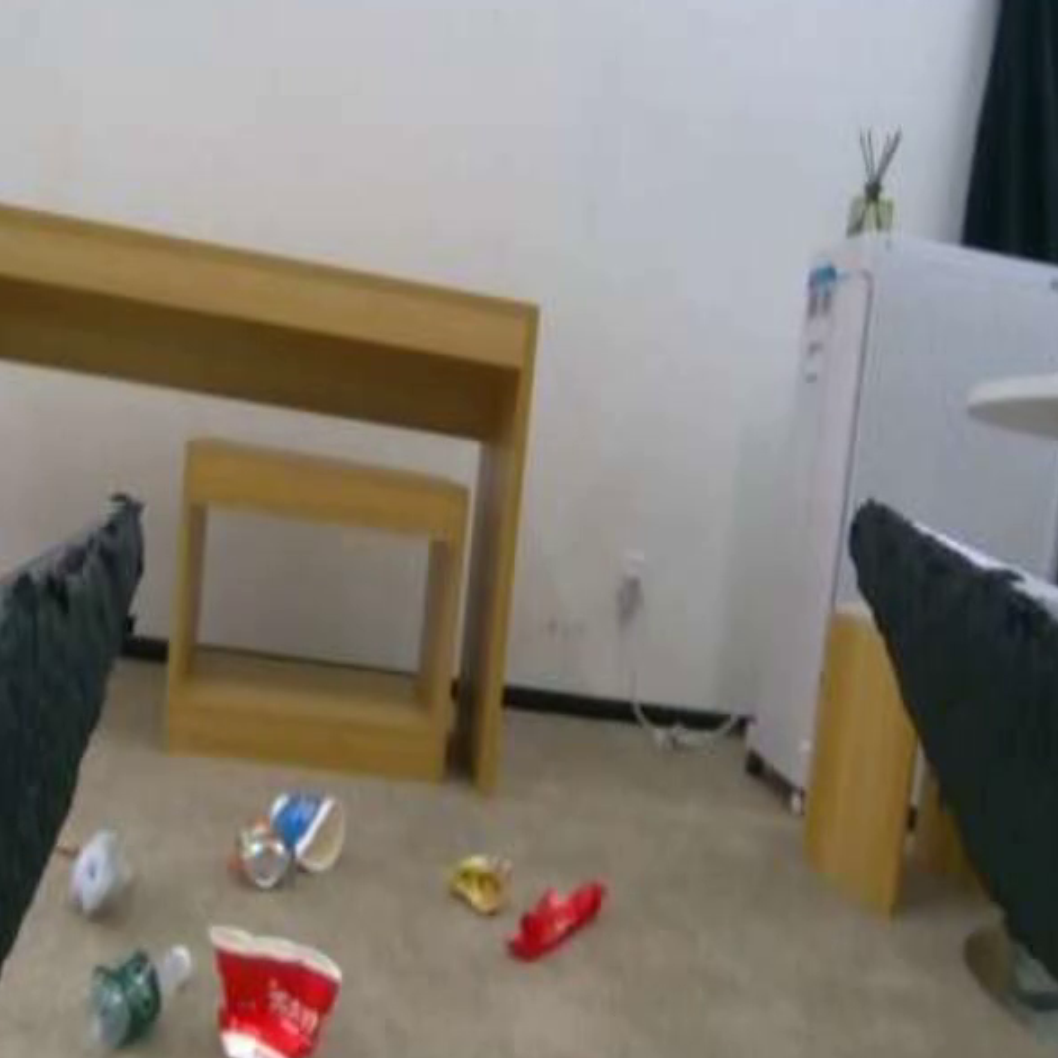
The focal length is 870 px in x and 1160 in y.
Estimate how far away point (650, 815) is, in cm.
180.2
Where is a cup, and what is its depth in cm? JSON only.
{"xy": [274, 999], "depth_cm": 94.6}
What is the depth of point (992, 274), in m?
1.875
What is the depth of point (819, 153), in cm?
242.8
